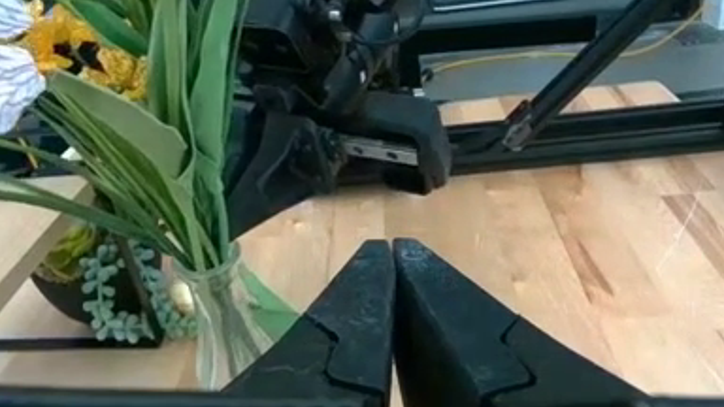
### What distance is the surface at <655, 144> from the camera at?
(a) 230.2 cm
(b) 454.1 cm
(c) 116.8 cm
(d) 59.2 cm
(d) 59.2 cm

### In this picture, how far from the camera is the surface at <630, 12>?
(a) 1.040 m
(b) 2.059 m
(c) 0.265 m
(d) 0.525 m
(d) 0.525 m

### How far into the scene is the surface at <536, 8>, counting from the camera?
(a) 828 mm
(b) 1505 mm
(a) 828 mm

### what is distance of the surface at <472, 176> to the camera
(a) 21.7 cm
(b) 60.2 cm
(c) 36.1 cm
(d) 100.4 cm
(b) 60.2 cm

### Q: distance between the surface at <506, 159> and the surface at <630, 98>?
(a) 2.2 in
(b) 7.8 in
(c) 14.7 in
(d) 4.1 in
(b) 7.8 in

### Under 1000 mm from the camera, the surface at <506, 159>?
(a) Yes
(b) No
(a) Yes

